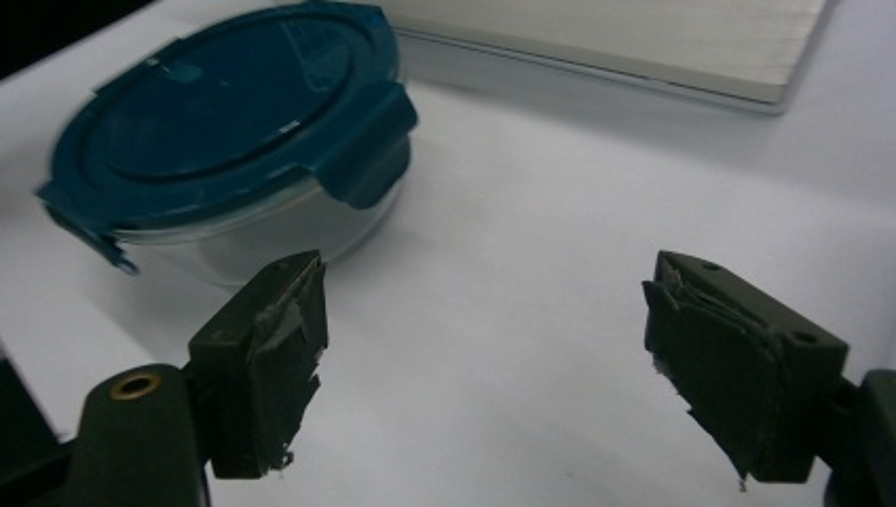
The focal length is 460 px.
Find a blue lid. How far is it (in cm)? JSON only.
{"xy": [265, 104], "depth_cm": 17.7}
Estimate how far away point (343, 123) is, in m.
0.160
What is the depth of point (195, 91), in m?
0.193
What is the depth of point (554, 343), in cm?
17.1
